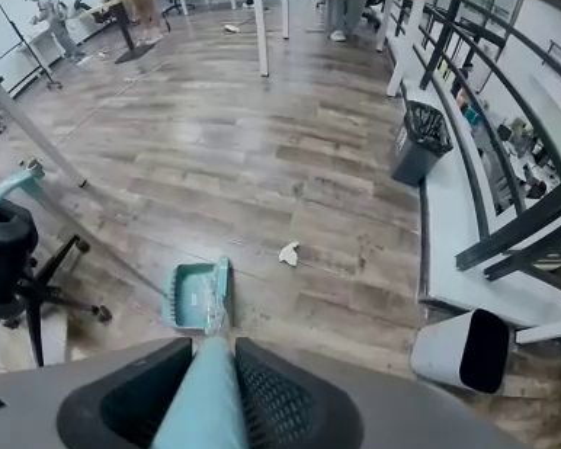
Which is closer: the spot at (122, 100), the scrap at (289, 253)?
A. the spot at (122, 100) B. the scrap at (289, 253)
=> B
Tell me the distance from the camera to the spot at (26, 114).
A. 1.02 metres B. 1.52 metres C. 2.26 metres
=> B
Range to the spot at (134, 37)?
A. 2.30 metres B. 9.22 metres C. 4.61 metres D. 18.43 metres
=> A
